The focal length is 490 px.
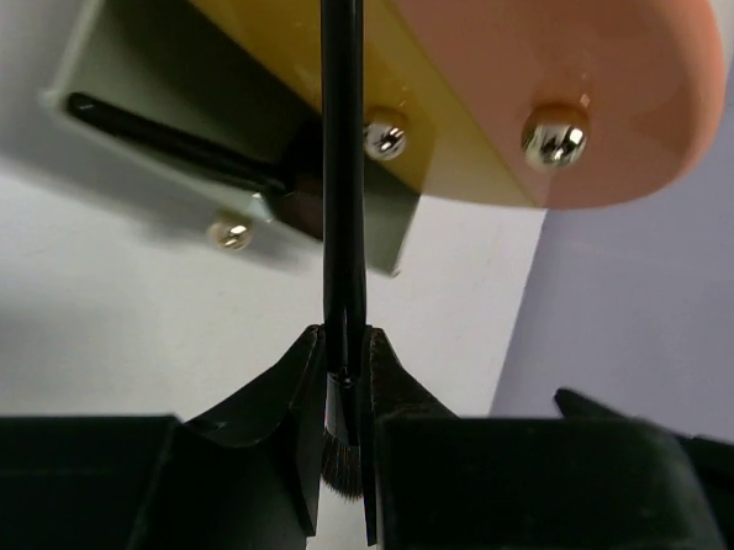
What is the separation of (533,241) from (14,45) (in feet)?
2.34

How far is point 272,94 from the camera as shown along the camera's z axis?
0.29 m

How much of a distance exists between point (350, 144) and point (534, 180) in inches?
5.19

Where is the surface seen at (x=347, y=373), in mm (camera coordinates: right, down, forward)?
(-6, 28, 137)

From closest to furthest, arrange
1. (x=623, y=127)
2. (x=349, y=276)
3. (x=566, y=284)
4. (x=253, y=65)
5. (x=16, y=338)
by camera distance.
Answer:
(x=349, y=276) → (x=623, y=127) → (x=16, y=338) → (x=253, y=65) → (x=566, y=284)

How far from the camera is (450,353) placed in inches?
25.02

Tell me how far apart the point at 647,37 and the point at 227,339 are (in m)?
0.30

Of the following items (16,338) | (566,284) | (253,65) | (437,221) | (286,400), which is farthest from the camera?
(566,284)

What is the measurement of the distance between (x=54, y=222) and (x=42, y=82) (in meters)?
0.07

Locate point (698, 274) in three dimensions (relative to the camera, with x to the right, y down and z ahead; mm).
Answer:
(482, -1, 700)

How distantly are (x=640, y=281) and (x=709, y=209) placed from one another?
138 mm

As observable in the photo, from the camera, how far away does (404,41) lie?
152 mm

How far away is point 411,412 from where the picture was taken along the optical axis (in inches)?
3.22

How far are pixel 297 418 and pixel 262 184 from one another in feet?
0.72

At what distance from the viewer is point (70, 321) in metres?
0.26

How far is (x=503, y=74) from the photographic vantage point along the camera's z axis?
0.504 feet

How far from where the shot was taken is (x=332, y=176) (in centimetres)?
13.0

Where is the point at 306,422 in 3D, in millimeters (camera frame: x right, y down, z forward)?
(-12, 29, 95)

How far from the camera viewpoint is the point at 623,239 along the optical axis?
76.6 cm

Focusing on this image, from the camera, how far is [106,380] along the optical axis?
28.1 cm

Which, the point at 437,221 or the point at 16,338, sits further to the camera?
the point at 437,221

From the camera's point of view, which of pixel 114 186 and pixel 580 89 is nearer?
pixel 580 89

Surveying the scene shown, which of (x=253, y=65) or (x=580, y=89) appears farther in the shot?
(x=253, y=65)
